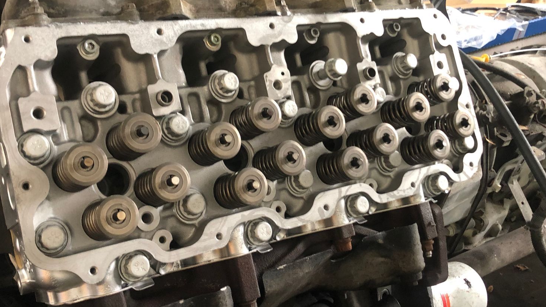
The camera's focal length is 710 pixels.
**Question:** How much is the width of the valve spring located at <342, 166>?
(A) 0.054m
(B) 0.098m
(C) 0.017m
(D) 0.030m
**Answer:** (D)

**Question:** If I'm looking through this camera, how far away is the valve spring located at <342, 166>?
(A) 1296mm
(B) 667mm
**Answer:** (B)

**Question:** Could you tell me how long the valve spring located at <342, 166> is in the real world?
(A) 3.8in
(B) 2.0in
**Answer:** (B)

